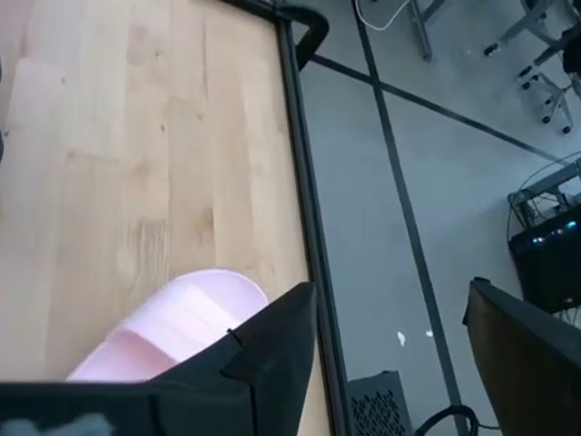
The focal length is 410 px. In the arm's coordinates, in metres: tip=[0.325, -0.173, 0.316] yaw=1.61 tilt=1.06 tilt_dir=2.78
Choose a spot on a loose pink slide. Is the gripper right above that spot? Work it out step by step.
Loose pink slide: at (175, 329)
Spot straight below the gripper: (142, 424)
Gap right in the image ≈ 0.000 m
Gap up in the image ≈ 0.069 m
Image right, in the arm's axes = (cos(yaw), sin(yaw)) = (cos(1.61), sin(1.61)) = (-0.039, 0.999)
Image up, in the arm's axes = (-sin(yaw), cos(yaw)) = (-0.999, -0.039)
Move = gap right · image right + gap up · image up = 0.000 · (-0.039, 0.999) + 0.069 · (-0.999, -0.039) = (-0.069, -0.003) m
New position = tip + move = (0.325, -0.173) + (-0.069, -0.003) = (0.256, -0.176) m
Distance to move = √((-0.069)² + (-0.003)²) = 0.069 m
Lined up (within 0.02 m)? 0.069 ≥ 0.02, so no
